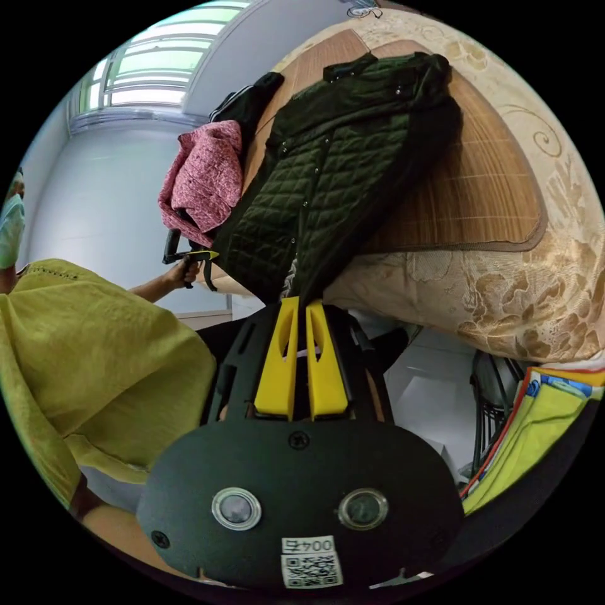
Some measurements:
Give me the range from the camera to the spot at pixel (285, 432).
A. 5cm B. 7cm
A. 5cm
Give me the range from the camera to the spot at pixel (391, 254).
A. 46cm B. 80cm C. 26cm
C. 26cm
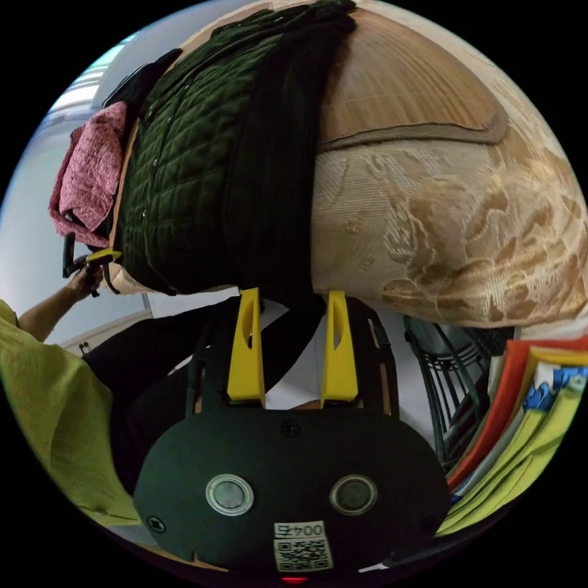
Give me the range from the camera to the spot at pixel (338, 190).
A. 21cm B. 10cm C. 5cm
B. 10cm
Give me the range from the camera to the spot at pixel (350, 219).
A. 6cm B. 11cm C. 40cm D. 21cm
B. 11cm
